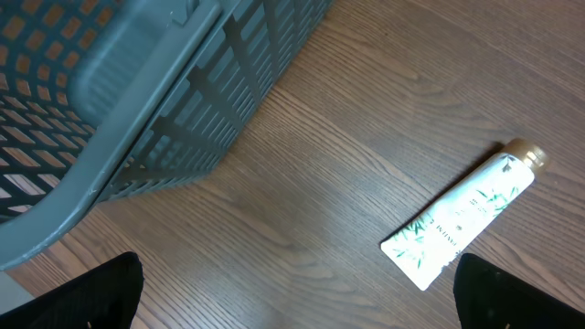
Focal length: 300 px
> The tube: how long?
0.216 m
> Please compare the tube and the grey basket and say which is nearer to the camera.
the grey basket
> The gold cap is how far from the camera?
0.345 m
